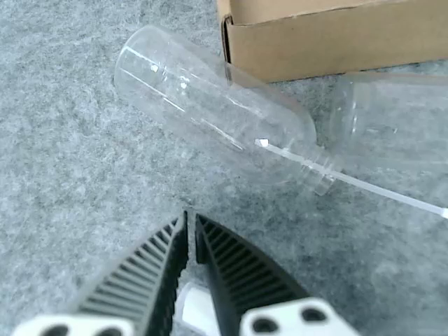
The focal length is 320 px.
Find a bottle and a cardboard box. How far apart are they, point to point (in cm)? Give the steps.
Bottle: pixel (227, 113), depth ≈ 14.9 cm
Cardboard box: pixel (278, 40), depth ≈ 14.2 cm
Offset in the image plane ≈ 3.9 cm
Depth offset = 14.9 - 14.2 = 0.7 cm
Distance = √(offset in the image plane² + depth offset²) = √(3.9² + 0.7²) = 4.0 cm
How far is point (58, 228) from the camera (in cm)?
15.9
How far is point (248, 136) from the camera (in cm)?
14.7
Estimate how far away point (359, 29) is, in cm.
13.9
